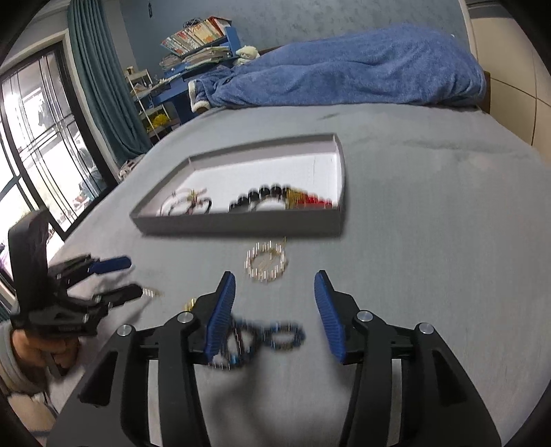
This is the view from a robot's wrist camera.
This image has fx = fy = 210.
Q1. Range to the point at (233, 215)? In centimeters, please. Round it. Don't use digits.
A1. Twenty centimetres

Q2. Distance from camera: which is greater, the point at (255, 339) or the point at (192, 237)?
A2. The point at (192, 237)

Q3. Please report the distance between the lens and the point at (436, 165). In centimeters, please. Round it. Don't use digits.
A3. Twenty-four centimetres

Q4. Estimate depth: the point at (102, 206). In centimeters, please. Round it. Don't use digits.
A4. Forty-five centimetres

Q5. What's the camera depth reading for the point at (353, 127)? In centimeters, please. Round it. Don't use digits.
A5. Forty-one centimetres

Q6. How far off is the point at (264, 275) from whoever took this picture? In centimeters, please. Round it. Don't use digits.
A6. Eighteen centimetres

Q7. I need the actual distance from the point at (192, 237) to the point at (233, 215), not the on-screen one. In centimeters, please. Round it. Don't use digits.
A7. Eight centimetres

